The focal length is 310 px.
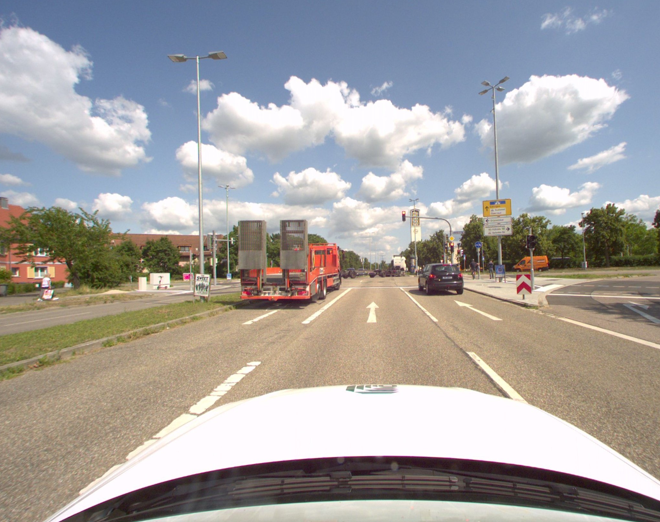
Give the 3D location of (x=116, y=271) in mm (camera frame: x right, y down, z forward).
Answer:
(-20050, 1036, 32642)

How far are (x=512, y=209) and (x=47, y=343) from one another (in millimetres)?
23515

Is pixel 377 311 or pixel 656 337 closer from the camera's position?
pixel 656 337

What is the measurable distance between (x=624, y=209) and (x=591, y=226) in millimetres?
4844

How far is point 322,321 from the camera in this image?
8.74 metres

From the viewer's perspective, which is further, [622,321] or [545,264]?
[545,264]

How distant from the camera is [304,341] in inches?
262

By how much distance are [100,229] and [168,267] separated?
47.8 metres

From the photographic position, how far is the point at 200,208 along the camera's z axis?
13.5m

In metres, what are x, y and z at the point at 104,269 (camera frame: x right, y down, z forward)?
(-20.81, 0.79, 32.11)

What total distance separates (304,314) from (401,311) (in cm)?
317

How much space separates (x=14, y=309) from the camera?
53.5 feet

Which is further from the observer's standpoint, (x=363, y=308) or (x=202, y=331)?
(x=363, y=308)

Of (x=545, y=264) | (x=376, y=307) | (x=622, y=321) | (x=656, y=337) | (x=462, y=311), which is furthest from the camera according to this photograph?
(x=545, y=264)

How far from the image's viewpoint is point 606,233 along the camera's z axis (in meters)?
41.5

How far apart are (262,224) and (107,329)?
532 centimetres

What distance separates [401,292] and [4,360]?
48.4ft

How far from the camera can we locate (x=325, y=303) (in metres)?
13.0

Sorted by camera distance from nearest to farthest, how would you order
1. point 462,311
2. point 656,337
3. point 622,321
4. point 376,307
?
1. point 656,337
2. point 622,321
3. point 462,311
4. point 376,307

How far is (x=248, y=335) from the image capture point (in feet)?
23.9

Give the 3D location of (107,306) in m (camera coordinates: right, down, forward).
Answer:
(-11.39, 2.37, 17.76)

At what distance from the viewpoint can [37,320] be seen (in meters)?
12.9

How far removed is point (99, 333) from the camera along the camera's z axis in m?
7.41
